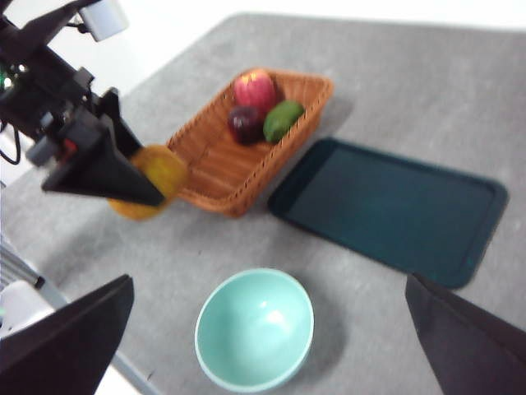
The axial distance from the jaws to the bowl at 255,328 is 225 millimetres.
In the photo, the bowl at 255,328 is found to the left of the gripper.
To bring the jaws onto the bowl at 255,328 vertically in the wrist view, the gripper should travel 212 millimetres down.
